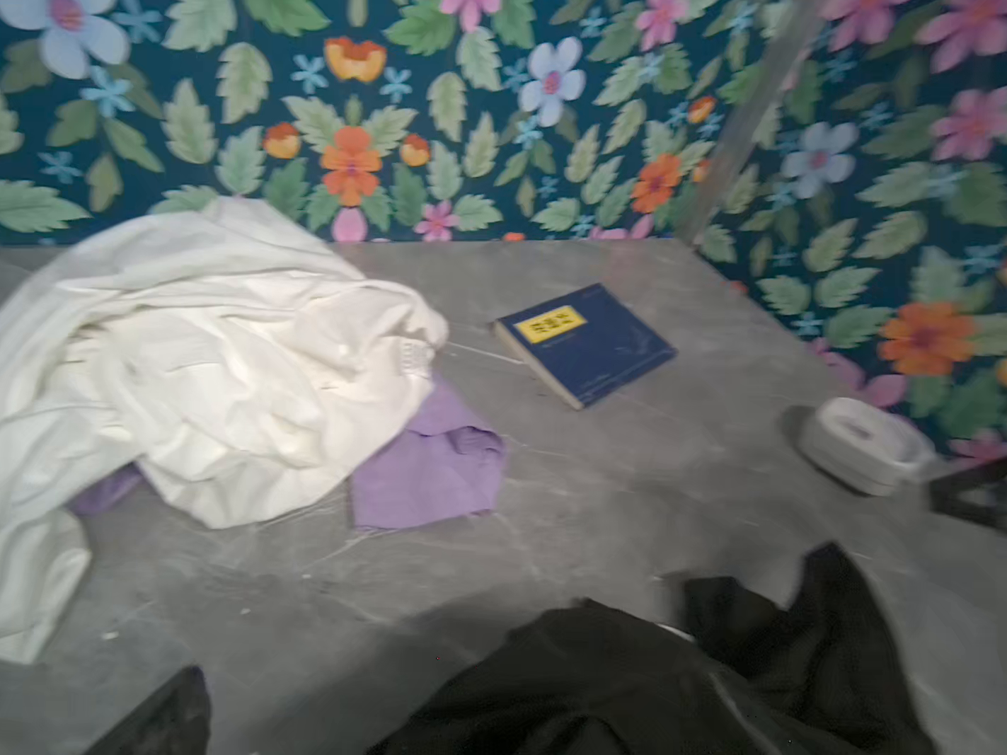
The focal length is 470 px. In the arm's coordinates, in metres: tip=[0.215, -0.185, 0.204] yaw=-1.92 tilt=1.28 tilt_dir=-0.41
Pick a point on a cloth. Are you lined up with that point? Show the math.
Cloth: pixel (430, 477)
Where the gripper would land if it went straight down: below the picture
Gap right in the picture ≈ 0.024 m
Gap up in the picture ≈ 0.205 m
Picture right, in the arm's axes = (cos(yaw), sin(yaw)) = (cos(-1.92), sin(-1.92)) = (-0.342, -0.940)
Picture up, in the arm's axes = (-sin(yaw), cos(yaw)) = (0.940, -0.342)
Move = gap right · picture right + gap up · picture up = 0.024 · (-0.342, -0.940) + 0.205 · (0.940, -0.342) = (0.184, -0.093) m
Target = tip + move = (0.215, -0.185) + (0.184, -0.093) = (0.399, -0.278) m
Length of the move = √(0.184² + (-0.093)²) = 0.206 m
Lined up (within 0.02 m)? 0.206 ≥ 0.02, so no
